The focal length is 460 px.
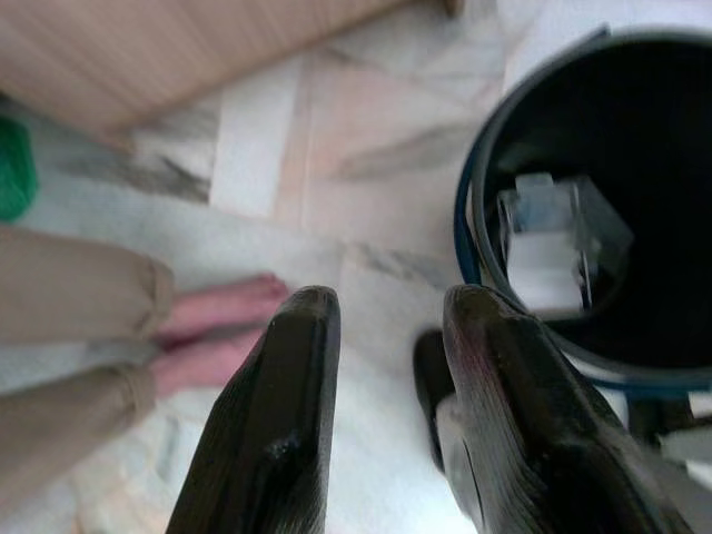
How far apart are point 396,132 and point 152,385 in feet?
1.629

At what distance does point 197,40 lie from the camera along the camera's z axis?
58.4 centimetres

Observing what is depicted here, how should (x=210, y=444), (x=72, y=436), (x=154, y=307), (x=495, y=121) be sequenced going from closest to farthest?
(x=210, y=444)
(x=495, y=121)
(x=72, y=436)
(x=154, y=307)

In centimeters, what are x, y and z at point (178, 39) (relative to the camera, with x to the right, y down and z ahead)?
(-22.7, -28.0, 56.7)

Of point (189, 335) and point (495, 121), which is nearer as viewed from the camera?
point (495, 121)

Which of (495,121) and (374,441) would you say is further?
(374,441)

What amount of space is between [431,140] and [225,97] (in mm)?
344

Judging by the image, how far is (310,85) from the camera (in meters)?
0.734

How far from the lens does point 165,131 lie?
0.766 meters

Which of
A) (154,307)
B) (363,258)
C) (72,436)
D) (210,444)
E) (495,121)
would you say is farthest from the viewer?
(363,258)

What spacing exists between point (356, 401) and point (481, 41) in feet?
1.896

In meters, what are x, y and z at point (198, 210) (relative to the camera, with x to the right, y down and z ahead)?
(-0.262, -0.088, 0.738)

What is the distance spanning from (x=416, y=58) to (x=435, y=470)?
61.3cm

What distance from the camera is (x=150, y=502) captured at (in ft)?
2.280

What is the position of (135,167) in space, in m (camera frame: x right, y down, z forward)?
(-0.383, -0.166, 0.775)

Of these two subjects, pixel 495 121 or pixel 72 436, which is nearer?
pixel 495 121

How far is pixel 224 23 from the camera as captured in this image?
572 mm

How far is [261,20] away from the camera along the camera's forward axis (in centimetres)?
59.7

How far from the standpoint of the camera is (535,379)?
0.211 feet

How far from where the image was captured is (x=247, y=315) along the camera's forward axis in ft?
2.150

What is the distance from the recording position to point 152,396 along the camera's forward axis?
587 mm

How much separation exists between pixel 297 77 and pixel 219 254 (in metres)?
0.310

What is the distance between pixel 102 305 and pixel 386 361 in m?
0.366
